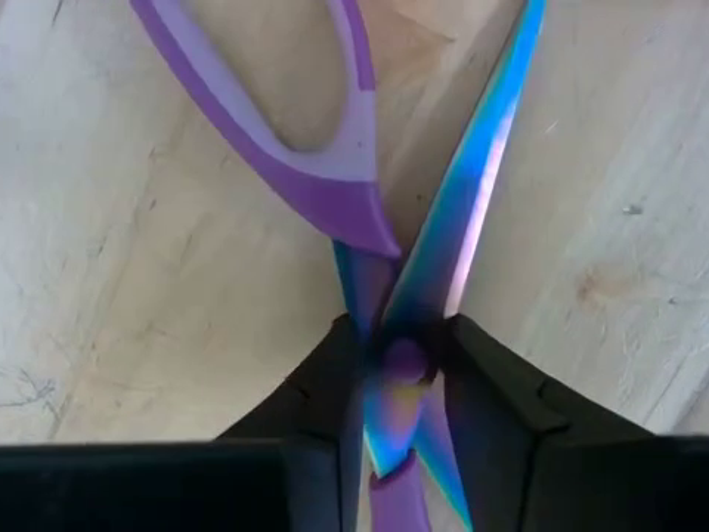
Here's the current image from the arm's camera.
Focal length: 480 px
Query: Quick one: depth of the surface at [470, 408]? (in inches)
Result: 3.4
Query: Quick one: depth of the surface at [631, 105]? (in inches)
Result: 3.5
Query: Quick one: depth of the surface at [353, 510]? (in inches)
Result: 2.8
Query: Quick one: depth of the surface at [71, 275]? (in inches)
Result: 4.0
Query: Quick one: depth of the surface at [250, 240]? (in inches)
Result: 3.8
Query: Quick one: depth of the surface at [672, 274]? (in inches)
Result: 3.7
